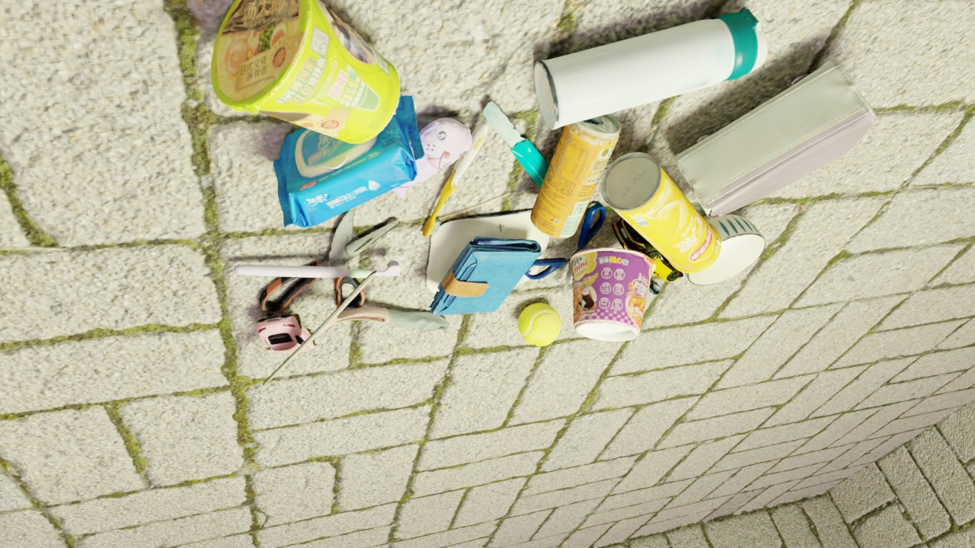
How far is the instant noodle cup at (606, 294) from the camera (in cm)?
90.6
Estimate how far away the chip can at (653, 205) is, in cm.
82.5
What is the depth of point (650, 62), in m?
0.651
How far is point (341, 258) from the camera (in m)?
0.848
